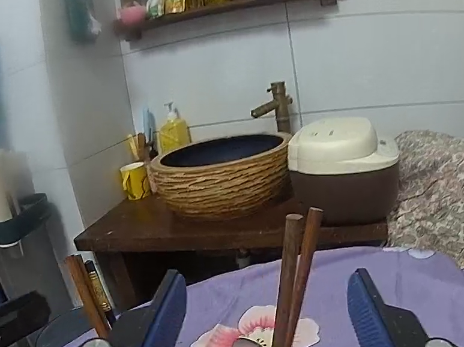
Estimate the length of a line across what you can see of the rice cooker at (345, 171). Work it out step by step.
Physical size ≈ 22.4 cm
Opposite edges: (289, 171), (398, 171)
Apparent size = 398 - 289 = 109 px
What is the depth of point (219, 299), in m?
0.542
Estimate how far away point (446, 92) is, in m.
1.070
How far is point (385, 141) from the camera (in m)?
0.800
